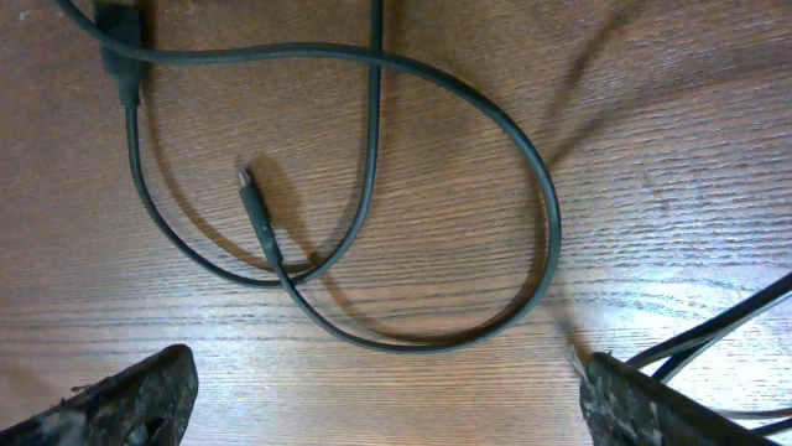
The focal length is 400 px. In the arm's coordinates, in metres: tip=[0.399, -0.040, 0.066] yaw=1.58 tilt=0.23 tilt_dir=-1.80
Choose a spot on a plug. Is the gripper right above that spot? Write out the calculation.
Plug: at (119, 30)
Spot straight below the gripper: (433, 242)
Offset right in the image ≈ -0.122 m
Offset up in the image ≈ 0.079 m
Image right, in the arm's axes = (cos(yaw), sin(yaw)) = (cos(1.58), sin(1.58)) = (-0.009, 1.000)
Image up, in the arm's axes = (-sin(yaw), cos(yaw)) = (-1.000, -0.009)
Move = offset right × image right + offset up × image up = -0.122 × (-0.009, 1.000) + 0.079 × (-1.000, -0.009) = (-0.078, -0.123) m
Goal = tip + move = (0.399, -0.040) + (-0.078, -0.123) = (0.321, -0.163) m
Length of the move = √((-0.078)² + (-0.123)²) = 0.146 m
Lined up (within 0.02 m)? 0.146 ≥ 0.02, so no
